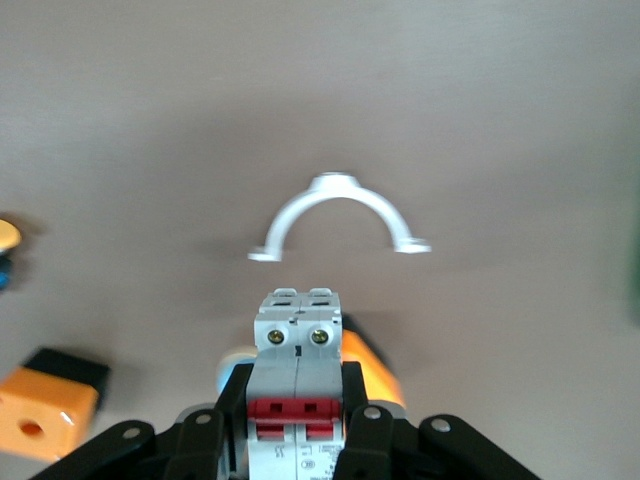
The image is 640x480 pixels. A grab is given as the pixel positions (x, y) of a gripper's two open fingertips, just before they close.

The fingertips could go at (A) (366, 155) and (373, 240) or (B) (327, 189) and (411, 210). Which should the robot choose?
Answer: A

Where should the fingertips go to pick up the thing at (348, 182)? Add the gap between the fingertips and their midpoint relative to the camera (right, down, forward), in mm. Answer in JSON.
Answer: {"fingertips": [[331, 160], [333, 206]], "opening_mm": 41, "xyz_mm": [8, -50, 334]}

